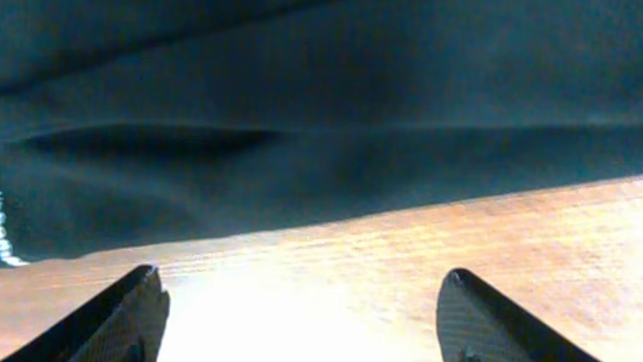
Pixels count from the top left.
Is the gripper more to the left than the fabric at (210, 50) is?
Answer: No.
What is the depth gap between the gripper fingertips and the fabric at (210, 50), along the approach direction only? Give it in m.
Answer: 0.134
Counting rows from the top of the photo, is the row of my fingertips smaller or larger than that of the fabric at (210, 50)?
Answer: Larger.
